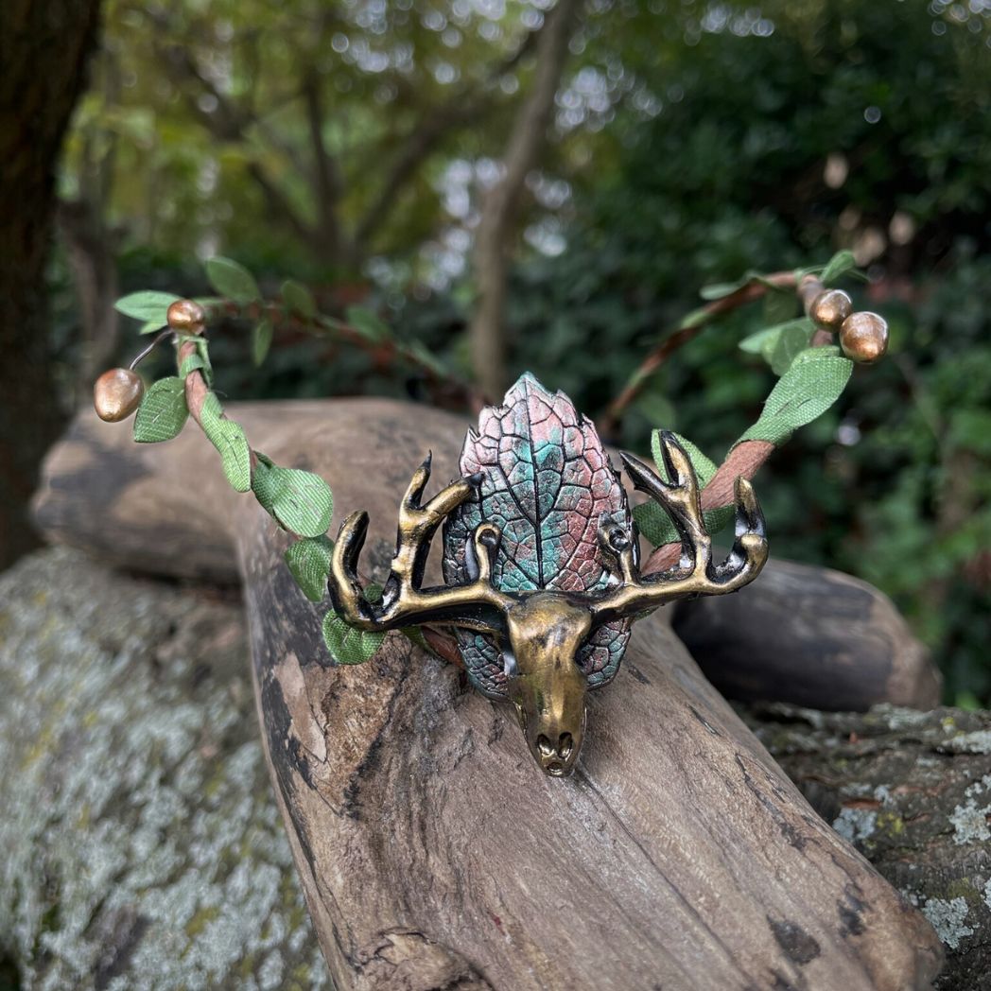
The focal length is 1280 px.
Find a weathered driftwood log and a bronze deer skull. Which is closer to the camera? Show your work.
Weathered driftwood log: at (808, 643), depth ≈ 37.9 cm
Bronze deer skull: at (543, 560), depth ≈ 24.7 cm
Comparison: 24.7 < 37.9
Closer to the camera: bronze deer skull
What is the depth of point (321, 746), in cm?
26.7
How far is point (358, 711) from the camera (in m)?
0.270
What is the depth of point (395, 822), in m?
0.262
